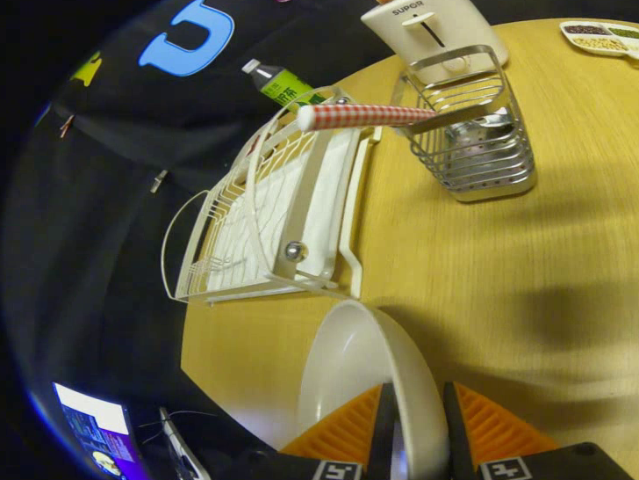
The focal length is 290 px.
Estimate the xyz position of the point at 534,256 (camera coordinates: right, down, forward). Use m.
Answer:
(0.128, 0.008, 0.138)

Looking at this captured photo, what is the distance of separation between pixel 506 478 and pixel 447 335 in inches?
5.12

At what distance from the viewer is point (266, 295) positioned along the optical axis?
1.217 ft

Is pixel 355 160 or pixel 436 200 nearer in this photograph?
pixel 436 200

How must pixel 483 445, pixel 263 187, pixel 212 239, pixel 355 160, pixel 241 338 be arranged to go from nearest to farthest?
1. pixel 483 445
2. pixel 355 160
3. pixel 241 338
4. pixel 263 187
5. pixel 212 239

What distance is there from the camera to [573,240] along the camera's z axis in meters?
0.121

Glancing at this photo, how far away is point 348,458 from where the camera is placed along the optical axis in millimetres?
68

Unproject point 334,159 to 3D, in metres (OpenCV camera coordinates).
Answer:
(0.015, -0.125, 0.382)

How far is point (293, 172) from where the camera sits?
456 millimetres

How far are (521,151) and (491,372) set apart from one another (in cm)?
15.6

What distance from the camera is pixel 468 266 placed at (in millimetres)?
172

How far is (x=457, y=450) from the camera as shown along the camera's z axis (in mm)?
62

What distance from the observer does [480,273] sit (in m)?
0.163

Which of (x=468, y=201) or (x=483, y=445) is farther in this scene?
(x=468, y=201)

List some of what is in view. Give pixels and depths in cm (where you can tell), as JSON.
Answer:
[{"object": "lit screen", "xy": [97, 437]}, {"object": "red-and-white checked handle", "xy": [365, 116]}, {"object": "white wire dish rack", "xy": [273, 209]}, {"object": "white toaster", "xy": [431, 24]}, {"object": "green bottle", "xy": [282, 84], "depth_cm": 41.5}, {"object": "divided snack tray", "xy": [618, 40]}]

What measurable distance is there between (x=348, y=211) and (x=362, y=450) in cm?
24.3

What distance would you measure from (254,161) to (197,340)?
53.0 centimetres

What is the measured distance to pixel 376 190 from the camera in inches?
11.57
